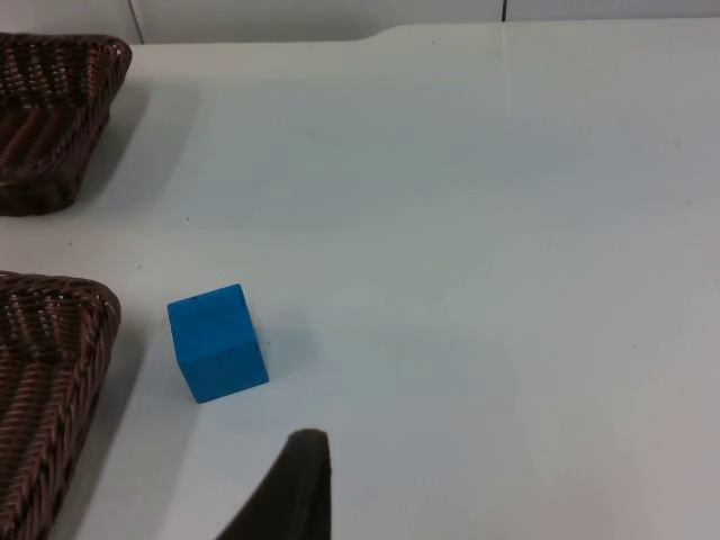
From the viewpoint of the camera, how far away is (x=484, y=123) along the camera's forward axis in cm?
61.4

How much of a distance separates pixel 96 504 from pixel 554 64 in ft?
1.797

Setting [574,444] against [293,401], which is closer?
[574,444]

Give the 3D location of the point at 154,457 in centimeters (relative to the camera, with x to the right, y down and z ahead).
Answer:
(-12.5, 10.3, 42.3)

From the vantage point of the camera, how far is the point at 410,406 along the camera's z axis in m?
0.433

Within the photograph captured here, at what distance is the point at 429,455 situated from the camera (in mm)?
410

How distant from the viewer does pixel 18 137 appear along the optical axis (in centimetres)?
62.0

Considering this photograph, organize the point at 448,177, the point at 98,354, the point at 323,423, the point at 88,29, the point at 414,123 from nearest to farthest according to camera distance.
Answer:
the point at 98,354
the point at 323,423
the point at 448,177
the point at 414,123
the point at 88,29

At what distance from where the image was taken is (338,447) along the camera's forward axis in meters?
0.418

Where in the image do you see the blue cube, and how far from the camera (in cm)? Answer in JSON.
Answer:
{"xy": [218, 340], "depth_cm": 41.8}

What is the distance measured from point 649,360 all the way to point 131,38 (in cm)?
63.5

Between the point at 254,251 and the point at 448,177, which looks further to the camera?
the point at 448,177

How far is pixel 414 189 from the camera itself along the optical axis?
56.4cm

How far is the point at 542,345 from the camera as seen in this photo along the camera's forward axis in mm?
456

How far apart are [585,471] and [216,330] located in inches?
9.21

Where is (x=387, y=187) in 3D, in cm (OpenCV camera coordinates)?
(2.4, -8.5, 56.8)

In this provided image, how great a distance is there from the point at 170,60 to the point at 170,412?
42.5cm

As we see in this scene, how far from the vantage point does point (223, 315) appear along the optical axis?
1.415 feet
